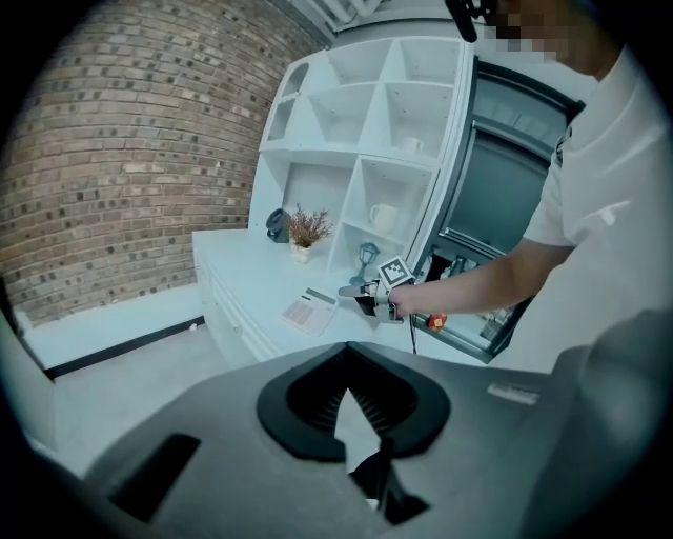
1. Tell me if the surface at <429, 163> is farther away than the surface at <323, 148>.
No
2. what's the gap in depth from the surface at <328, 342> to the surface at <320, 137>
About 39.8 centimetres
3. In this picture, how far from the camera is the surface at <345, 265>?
About 74.6 centimetres
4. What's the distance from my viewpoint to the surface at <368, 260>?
About 61.2 centimetres
